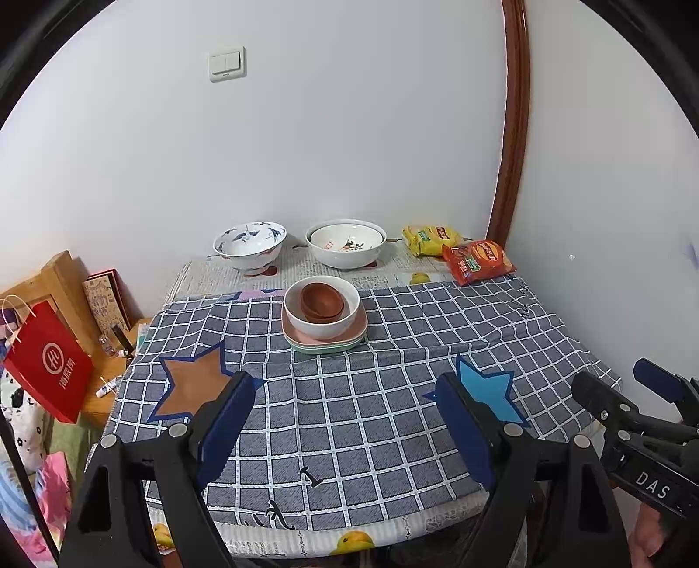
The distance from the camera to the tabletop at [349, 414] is 34.7 cm.
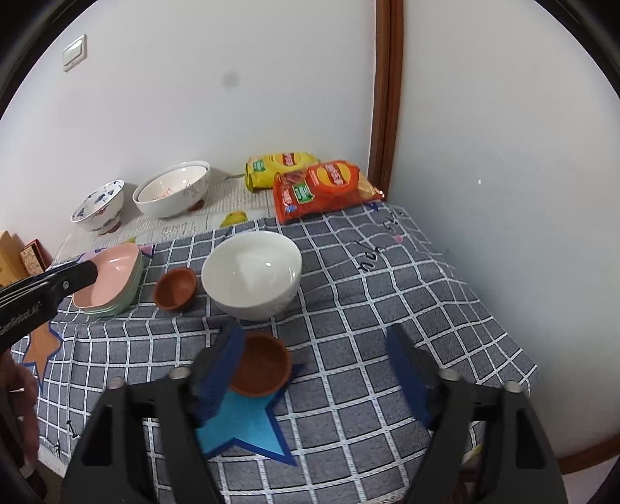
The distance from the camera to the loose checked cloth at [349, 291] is 30.6 cm.
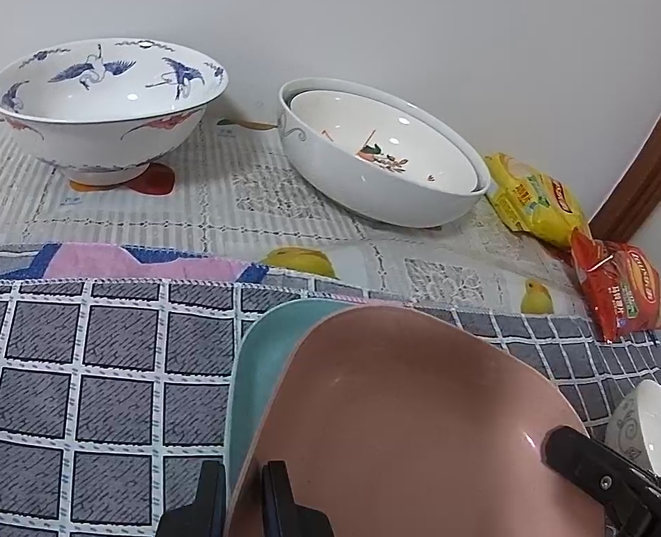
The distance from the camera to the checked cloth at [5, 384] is 15.6 cm.
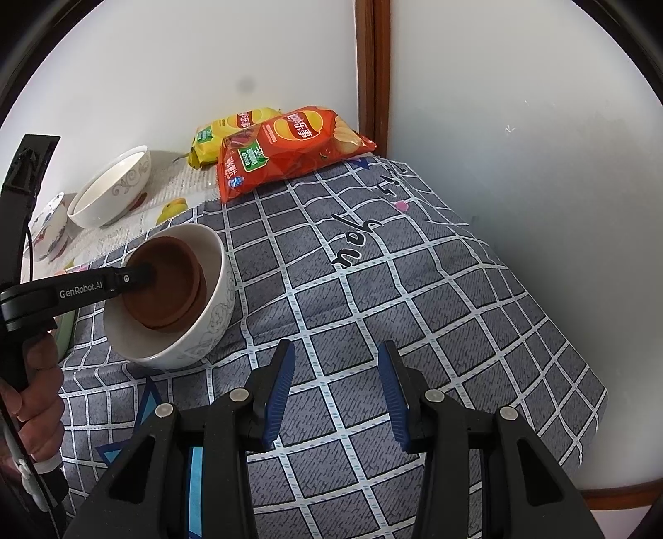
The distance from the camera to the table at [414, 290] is 20.4 cm.
